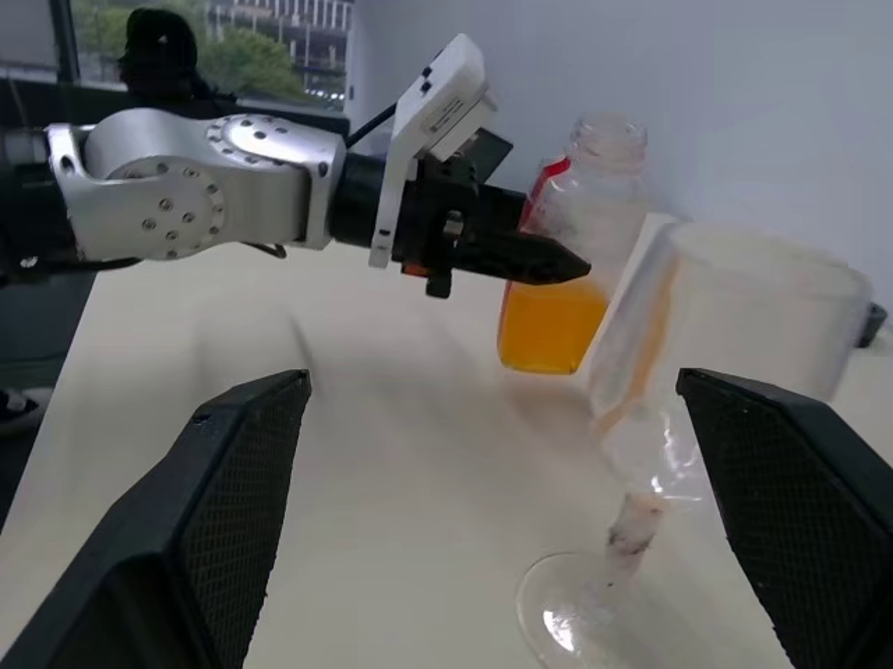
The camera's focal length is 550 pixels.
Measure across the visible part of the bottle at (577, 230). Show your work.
True span ≈ 16.4 cm
Endpoints: (522, 369), (623, 117)
Span in the image = √((623 − 522)² + (369 − 117)²) = 271 px
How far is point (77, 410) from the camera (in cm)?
29.4
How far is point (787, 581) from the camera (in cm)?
7.3
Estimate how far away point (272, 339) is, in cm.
37.9
